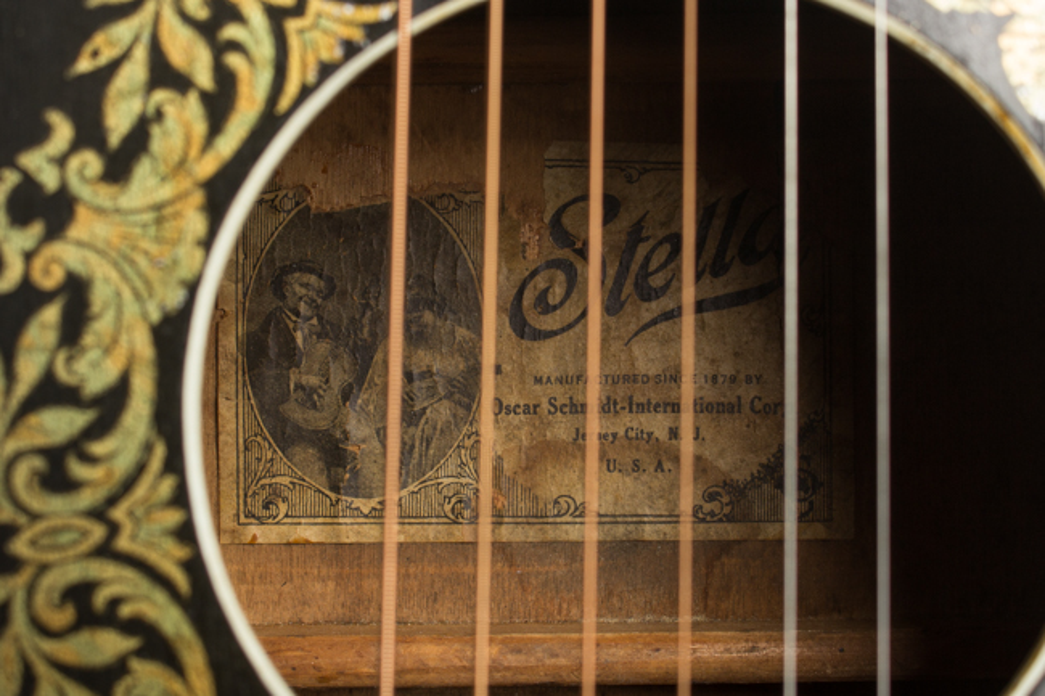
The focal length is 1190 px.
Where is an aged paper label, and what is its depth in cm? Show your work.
Pixel: (540, 365)
Opposite edges: (217, 380), (849, 356)
Size in pixels = √((849 - 217)² + (380 - 356)²) = 632 px
Real size ≈ 7.5 cm
Distance from the camera = focal length × real size / size in pixels = 1190 × 7.5 / 632 = 14.1 cm
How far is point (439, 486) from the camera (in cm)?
14.0
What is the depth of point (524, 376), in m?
0.141
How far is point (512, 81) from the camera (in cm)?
14.1
